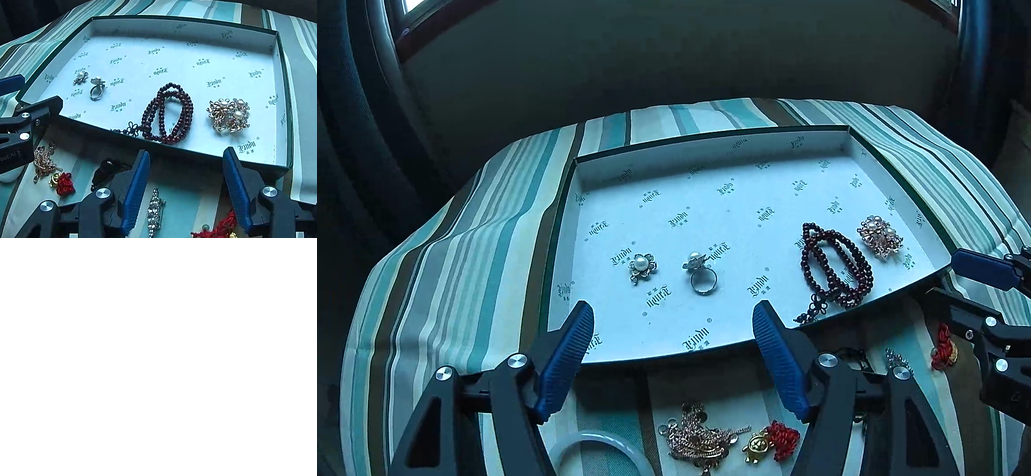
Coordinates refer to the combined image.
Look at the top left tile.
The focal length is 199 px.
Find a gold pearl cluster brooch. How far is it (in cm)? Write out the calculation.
Position in the image: (230, 115)
Edges: (209, 116), (248, 115)
Size in pixels = sqrt((248 - 209)**2 + (116 - 115)**2) = 39 px
Physical size ~ 4.0 cm
Depth = focal length * physical size / size in pixels = 199 * 4.0 / 39 = 20.4 cm
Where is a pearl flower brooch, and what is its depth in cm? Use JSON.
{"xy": [81, 77], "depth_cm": 25.2}
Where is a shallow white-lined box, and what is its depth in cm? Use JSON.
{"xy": [282, 95], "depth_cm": 20.2}
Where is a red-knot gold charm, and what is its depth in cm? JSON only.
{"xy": [62, 182], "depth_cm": 15.6}
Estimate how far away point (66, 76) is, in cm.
26.5
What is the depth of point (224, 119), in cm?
19.9
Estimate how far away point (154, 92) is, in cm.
23.5
